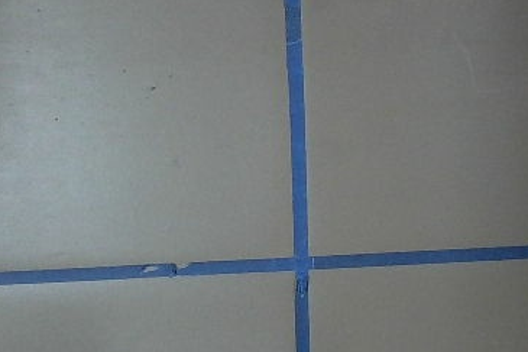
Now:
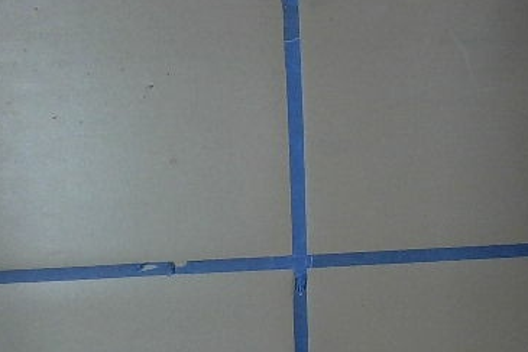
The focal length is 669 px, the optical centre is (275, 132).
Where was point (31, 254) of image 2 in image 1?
[32, 255]
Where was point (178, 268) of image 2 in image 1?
[180, 270]
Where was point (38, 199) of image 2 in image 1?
[40, 200]
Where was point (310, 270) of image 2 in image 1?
[312, 271]
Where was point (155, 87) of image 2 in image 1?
[157, 89]
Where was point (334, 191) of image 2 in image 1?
[336, 193]
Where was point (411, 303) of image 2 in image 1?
[413, 305]
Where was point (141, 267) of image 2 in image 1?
[142, 268]
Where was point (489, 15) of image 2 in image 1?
[491, 17]
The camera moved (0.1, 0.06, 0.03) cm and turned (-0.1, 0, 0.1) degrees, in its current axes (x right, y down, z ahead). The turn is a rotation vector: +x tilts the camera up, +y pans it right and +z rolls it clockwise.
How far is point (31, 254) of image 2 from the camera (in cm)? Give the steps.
In image 1: (32, 255)
Lens distortion: small
With the camera's turn undone = (32, 255) rotated by (0.1, 0, -0.1) degrees = (32, 254)
Shift in x = 32 - 31 = 1 px, too small to triangulate
Depth by eye ≈ 48.5 cm
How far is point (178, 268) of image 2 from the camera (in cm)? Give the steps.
In image 1: (180, 270)
Lens distortion: small
With the camera's turn undone = (180, 270) rotated by (0.1, 0, -0.1) degrees = (180, 269)
Shift in x = 180 - 178 = 2 px, too small to triangulate
Depth by eye ≈ 49.0 cm
